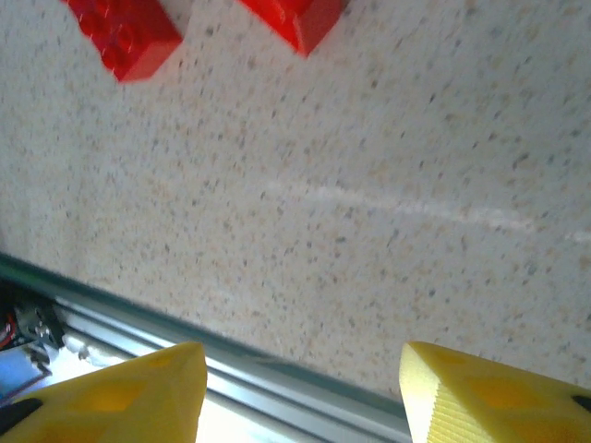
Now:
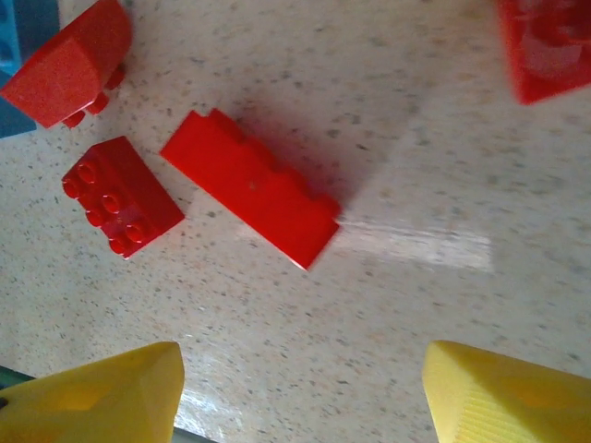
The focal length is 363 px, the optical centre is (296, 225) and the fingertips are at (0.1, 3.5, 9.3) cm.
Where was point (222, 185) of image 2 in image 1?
out of view
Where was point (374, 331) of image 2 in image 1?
[377, 166]
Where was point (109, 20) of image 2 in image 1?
out of view
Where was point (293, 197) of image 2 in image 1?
out of view
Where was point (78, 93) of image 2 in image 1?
out of view
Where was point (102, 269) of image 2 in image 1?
[103, 124]
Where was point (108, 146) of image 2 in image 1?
out of view
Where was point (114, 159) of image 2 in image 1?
out of view
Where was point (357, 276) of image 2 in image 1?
[361, 89]
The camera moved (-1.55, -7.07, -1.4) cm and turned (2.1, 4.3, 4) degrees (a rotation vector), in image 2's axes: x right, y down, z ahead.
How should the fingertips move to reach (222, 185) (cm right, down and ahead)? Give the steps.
In image 1: out of view, so can't triangulate
Depth ~ 11.9 cm
Right of the camera = (x - centre x) * depth / focal length = (222 - 296) * 11.9 / 363 = -2.4 cm
Down from the camera = (y - centre y) * depth / focal length = (185 - 225) * 11.9 / 363 = -1.3 cm
Offset = (right, down, depth) - fingertips = (-2.4, -1.3, 11.9) - (0.1, 3.5, 9.3) = (-2.5, -4.8, 2.6) cm
Between the fingers? no
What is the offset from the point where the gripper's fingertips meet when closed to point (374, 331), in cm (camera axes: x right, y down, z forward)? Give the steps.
In image 1: (377, 166)
Lens distortion: small
With the camera's turn undone = (377, 166) rotated by (-2.1, -4.3, -4) degrees = (345, 176)
Shift in y = 176 - 331 = -155 px
Pixels from centre = 176 - 225 = -49 px
Depth = (focal length * move down - pixels from centre * move ahead) / shift = (363 * (-7.07) - (-49) * (-1.4)) / (-155) = (-2566.41 - 68.6) / (-155) = -2635.01 / (-155) = 17.0 cm
Right of the camera = (x - centre x) * depth / focal length = (374 - 296) * 17.0 / 363 = 3.7 cm
Down from the camera = (y - centre y) * depth / focal length = (331 - 225) * 17.0 / 363 = 5.0 cm
Offset = (right, down, depth) - fingertips = (3.7, 5.0, 17.0) - (0.1, 3.5, 9.3) = (3.6, 1.5, 7.7) cm
Between the fingers? no
